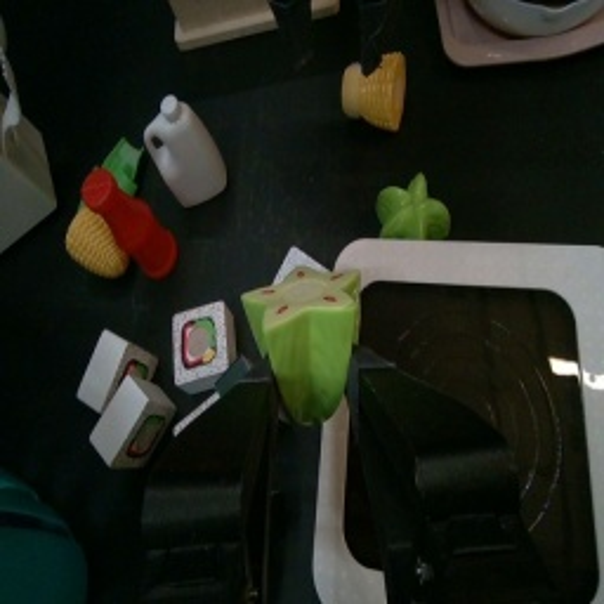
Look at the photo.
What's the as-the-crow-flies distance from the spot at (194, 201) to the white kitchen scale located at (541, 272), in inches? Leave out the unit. 8
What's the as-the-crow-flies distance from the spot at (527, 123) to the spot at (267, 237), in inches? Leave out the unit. 7
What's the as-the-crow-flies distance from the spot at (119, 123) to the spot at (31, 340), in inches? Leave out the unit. 6
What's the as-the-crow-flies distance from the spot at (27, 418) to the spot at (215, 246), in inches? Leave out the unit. 6
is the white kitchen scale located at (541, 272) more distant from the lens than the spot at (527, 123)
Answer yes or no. no
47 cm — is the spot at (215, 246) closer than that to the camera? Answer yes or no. yes
